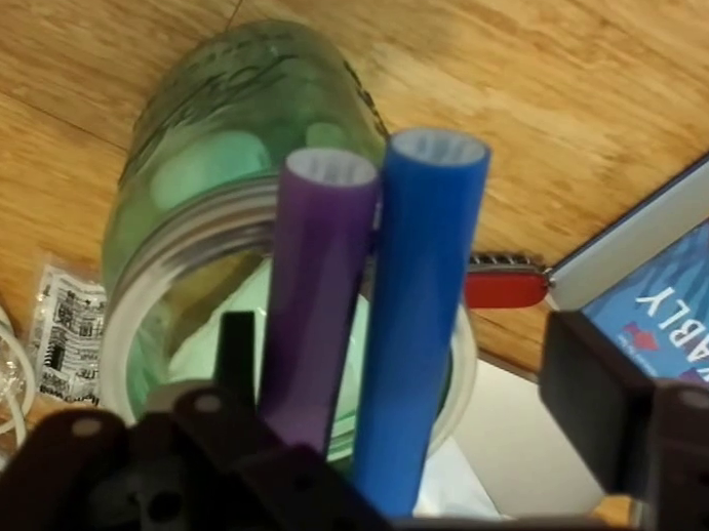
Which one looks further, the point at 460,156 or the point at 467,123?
the point at 467,123

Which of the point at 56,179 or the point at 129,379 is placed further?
the point at 56,179

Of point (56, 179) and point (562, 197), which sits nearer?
point (56, 179)

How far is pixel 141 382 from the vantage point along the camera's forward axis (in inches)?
6.67

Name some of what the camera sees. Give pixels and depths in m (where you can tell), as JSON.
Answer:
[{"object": "blue marker", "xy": [422, 286], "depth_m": 0.137}, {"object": "purple marker", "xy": [316, 286], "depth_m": 0.133}, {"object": "green glass jar", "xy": [257, 90]}, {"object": "red pocket knife", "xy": [508, 286], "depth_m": 0.351}]

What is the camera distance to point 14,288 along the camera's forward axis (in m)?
0.329

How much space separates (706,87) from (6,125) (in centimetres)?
28.9

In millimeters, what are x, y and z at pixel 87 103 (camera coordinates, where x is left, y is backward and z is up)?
(108, -293, 66)

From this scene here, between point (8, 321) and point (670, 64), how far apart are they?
30.5cm

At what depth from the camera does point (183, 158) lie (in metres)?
0.181

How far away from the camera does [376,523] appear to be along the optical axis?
3.48 inches

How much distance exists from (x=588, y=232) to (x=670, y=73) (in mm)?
75

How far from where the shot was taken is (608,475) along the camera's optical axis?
0.152 metres

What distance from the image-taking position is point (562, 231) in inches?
14.13

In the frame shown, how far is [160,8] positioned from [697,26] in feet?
0.693

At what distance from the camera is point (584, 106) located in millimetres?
328

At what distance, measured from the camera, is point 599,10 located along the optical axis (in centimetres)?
30.9

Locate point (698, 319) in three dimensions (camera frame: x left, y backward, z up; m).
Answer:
(-0.146, -0.346, -0.023)
